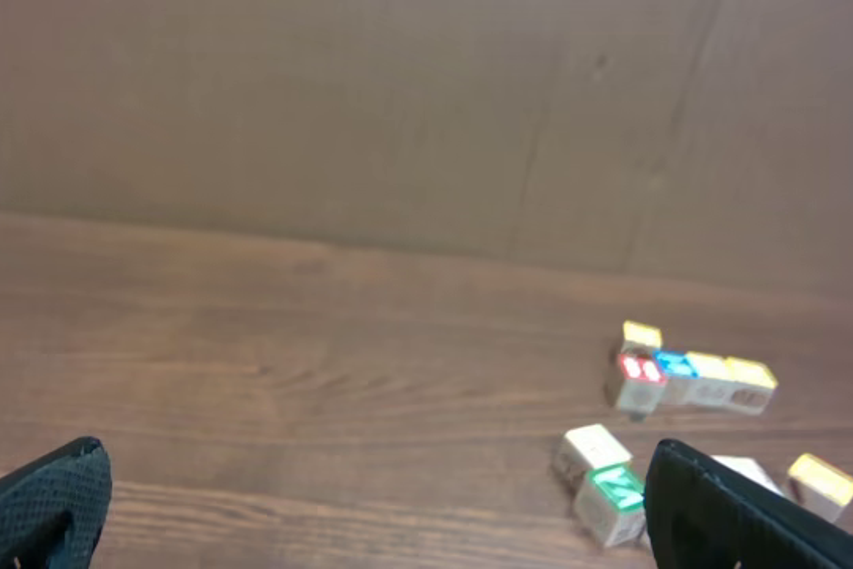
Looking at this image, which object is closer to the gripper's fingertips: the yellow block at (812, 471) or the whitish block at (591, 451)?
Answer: The whitish block.
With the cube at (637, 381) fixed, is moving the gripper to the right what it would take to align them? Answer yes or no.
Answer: Yes.
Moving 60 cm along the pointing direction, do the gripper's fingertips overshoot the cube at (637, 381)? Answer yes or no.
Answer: Yes.
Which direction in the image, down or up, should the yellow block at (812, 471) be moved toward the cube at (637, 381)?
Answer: Up.
